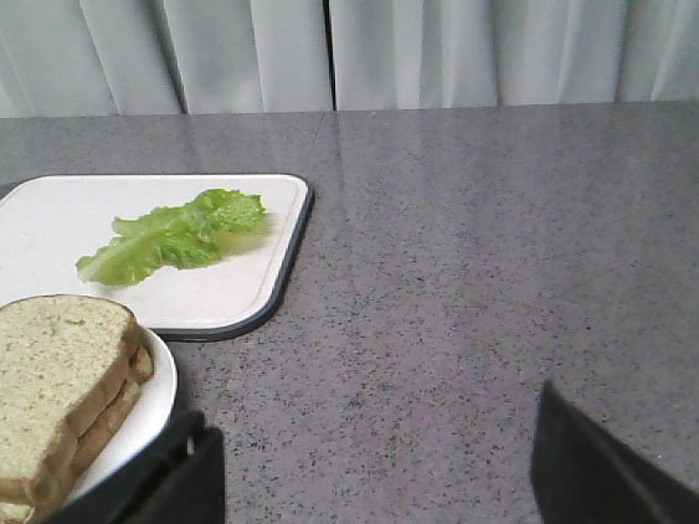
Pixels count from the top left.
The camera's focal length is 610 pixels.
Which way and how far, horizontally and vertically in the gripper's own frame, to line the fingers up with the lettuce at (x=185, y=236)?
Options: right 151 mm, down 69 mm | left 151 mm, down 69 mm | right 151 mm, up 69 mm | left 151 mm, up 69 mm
left 151 mm, down 69 mm
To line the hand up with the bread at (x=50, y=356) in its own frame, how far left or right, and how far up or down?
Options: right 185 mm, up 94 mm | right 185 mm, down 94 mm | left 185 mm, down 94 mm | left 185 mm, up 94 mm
left 185 mm, down 94 mm
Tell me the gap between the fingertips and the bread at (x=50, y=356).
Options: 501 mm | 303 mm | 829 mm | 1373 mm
303 mm
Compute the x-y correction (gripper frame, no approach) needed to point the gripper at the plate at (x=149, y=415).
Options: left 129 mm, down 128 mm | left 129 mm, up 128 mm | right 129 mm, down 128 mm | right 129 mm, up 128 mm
left 129 mm, down 128 mm
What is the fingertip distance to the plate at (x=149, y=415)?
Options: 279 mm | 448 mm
279 mm
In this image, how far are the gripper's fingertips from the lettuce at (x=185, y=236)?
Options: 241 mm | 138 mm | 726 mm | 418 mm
418 mm
